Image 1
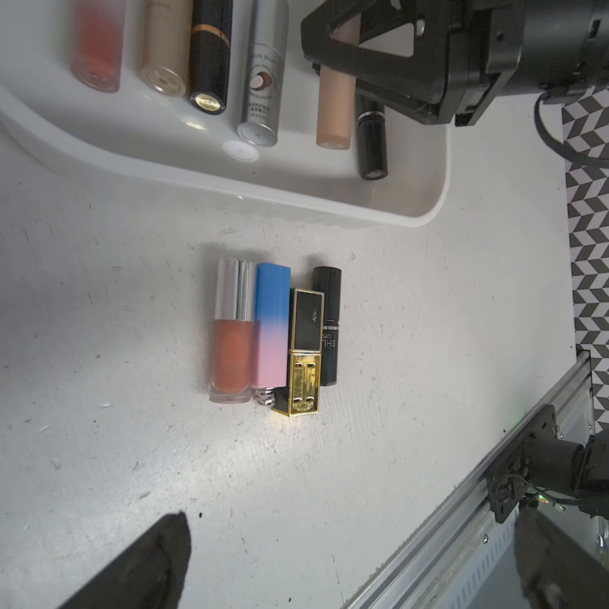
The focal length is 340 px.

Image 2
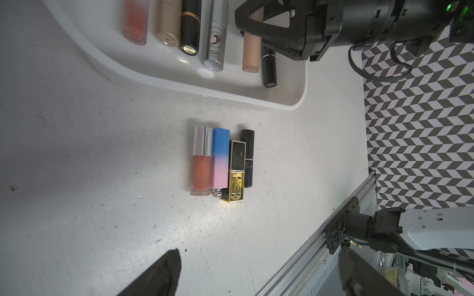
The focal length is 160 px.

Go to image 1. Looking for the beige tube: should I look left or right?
Left

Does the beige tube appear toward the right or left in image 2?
Left

